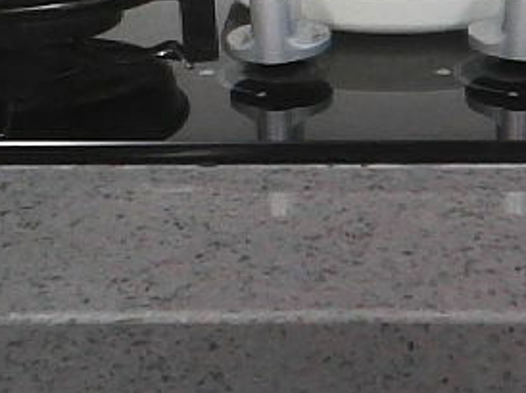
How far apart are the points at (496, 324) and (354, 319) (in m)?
0.035
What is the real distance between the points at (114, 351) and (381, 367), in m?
0.067
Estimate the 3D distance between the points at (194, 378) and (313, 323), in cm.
3.4
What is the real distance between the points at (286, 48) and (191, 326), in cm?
14.4
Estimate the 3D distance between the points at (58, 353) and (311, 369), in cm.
6.4
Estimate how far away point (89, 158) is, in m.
0.316
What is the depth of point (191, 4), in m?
0.552
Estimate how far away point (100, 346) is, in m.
0.237
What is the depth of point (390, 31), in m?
0.408
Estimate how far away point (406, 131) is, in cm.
86.7
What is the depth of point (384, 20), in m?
0.405
